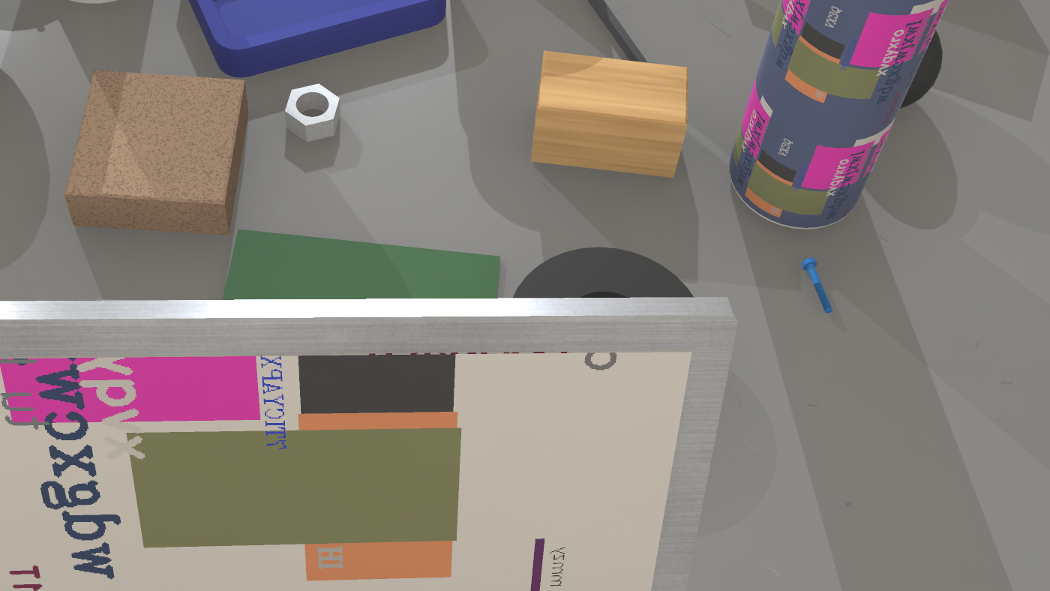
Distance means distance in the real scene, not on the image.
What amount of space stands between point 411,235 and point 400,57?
91 mm

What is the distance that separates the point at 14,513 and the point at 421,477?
91 mm

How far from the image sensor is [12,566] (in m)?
0.330

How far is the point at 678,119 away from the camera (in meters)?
0.544

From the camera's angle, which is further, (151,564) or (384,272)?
(384,272)

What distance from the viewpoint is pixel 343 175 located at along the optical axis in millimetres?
558

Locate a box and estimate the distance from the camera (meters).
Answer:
(158, 153), 0.530 meters

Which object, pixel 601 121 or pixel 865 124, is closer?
pixel 865 124

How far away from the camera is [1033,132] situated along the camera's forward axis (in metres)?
0.600

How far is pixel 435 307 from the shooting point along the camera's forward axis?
0.984 feet

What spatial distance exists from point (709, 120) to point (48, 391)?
0.351 metres

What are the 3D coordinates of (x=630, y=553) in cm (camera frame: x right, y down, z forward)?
(2.5, 6.2, 34.6)

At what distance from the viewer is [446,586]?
1.140 feet

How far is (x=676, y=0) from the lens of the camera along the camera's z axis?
62.6 centimetres

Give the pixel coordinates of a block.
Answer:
[610, 114]

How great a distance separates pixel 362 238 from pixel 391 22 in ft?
0.342

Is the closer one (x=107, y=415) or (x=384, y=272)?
(x=107, y=415)

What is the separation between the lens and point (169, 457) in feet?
1.029

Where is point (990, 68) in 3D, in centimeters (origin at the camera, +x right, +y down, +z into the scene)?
(20.0, -9.8, 61.9)
